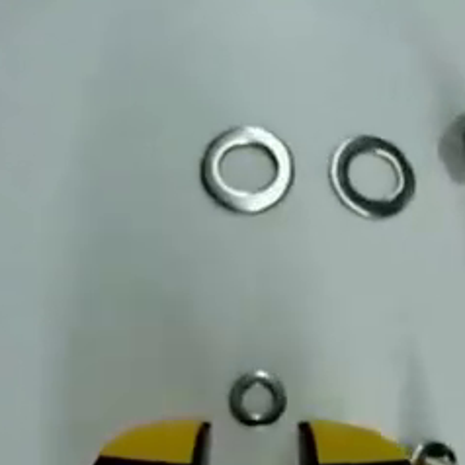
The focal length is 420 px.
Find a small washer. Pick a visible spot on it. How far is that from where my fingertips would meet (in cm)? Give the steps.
Where the fingertips would meet: at (252, 430), depth: about 12.5 cm
Small washer: at (356, 145), depth: about 16.0 cm
Ahead = object depth - fingertip depth = 16.0 - 12.5 = 3.5 cm
Right of the fingertips: about 4.3 cm
Down from the fingertips: about -10.0 cm
Straight-line distance = sqrt(ahead^2 + right^2 + down^2) = sqrt(3.5^2 + 4.3^2 + (-10.0)^2) = 11.4 cm
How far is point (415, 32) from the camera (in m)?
0.182
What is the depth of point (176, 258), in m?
0.147
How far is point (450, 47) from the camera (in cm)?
18.0
